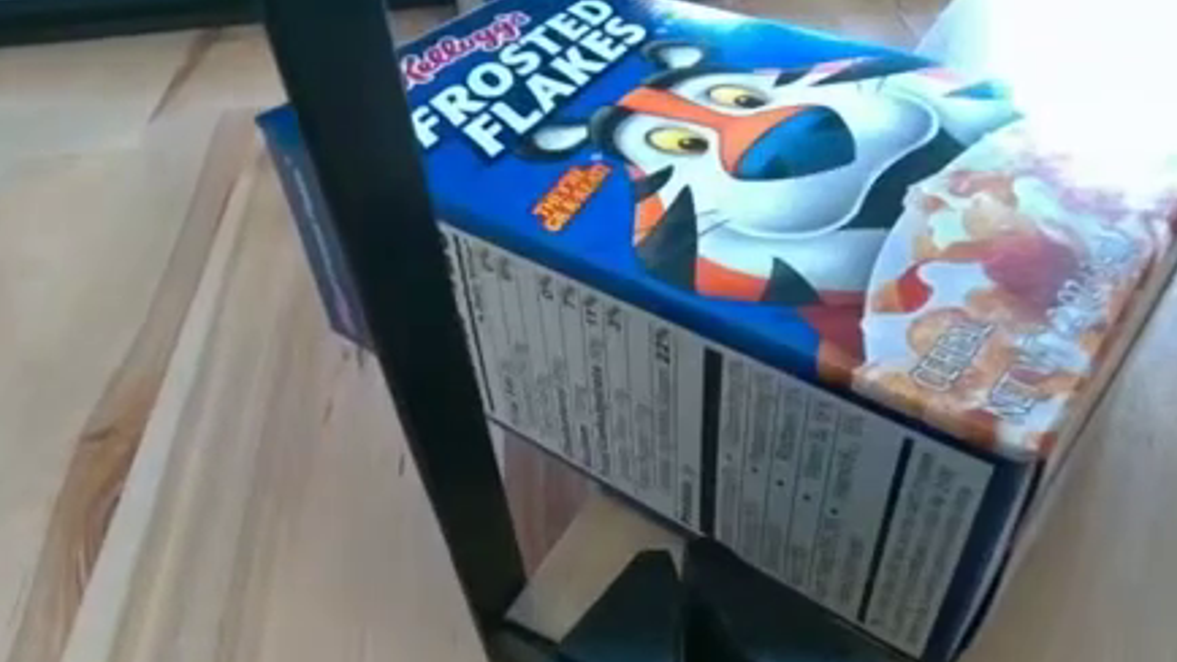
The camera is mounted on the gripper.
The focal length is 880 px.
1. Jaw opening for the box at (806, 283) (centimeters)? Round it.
Approximately 7 cm
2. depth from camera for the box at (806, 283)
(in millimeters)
Approximately 97 mm
